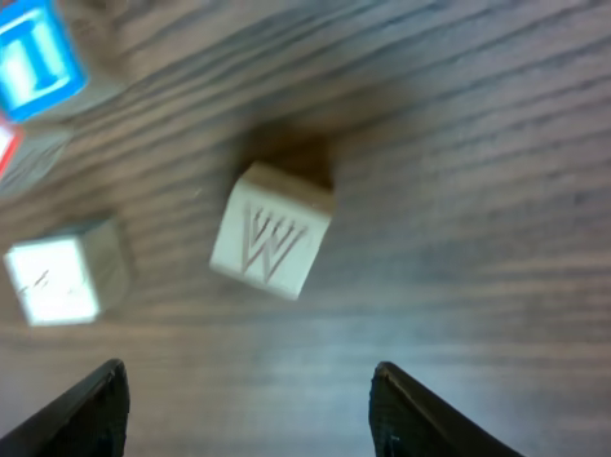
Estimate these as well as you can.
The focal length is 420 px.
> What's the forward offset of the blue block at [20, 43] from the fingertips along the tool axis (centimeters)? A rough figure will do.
Around 6 centimeters.
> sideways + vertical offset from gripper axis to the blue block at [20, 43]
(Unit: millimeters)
Left 68 millimeters and up 71 millimeters.
